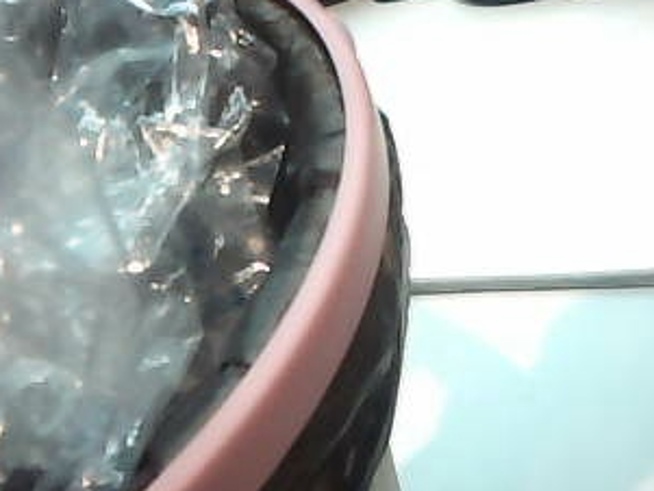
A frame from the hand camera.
Of the spot at pixel (x=385, y=59) and the spot at pixel (x=579, y=153), the camera is closer to the spot at pixel (x=579, y=153).
The direct distance between the spot at pixel (x=385, y=59) and the spot at pixel (x=650, y=387) works out to 32.5cm.
The camera is separated from the spot at pixel (x=350, y=435) by 16.7cm.
